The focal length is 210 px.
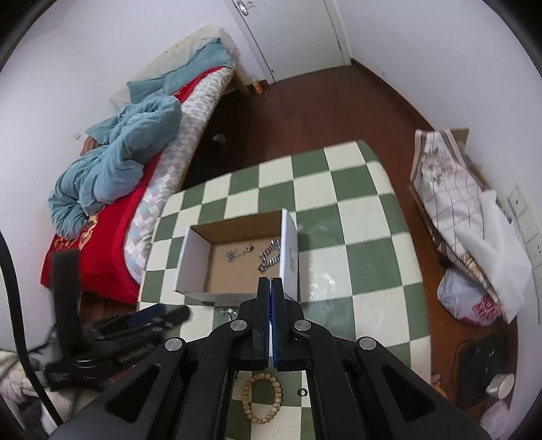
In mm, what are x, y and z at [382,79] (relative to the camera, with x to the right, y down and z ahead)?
(881, -1175, 1127)

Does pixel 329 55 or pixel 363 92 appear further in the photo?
pixel 329 55

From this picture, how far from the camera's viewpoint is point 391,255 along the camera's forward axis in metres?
0.27

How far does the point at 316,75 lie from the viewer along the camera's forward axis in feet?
5.34

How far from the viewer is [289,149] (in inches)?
46.50

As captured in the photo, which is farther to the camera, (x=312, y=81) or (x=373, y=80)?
(x=312, y=81)

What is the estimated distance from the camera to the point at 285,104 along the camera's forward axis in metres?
1.49

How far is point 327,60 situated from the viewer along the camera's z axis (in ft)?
5.19

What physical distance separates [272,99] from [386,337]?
1939mm

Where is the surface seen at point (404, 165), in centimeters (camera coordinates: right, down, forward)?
(66.7, -32.2, 84.4)

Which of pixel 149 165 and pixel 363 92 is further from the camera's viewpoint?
pixel 363 92

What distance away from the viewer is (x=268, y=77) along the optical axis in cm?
180.1

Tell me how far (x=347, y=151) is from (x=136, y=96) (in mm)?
2494

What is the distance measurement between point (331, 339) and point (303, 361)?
0.52 inches

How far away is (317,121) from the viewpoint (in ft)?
4.03

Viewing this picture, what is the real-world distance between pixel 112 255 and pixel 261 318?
0.61 metres

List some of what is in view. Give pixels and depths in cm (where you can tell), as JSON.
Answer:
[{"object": "small dark ring", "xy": [301, 391]}, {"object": "bag", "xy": [464, 297]}, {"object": "green-and-white checked table", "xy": [339, 189], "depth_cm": 36.1}, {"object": "open cardboard box", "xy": [289, 244], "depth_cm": 28.6}, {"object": "wooden bead bracelet", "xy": [263, 397]}]

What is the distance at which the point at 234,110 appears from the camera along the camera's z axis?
5.784 ft
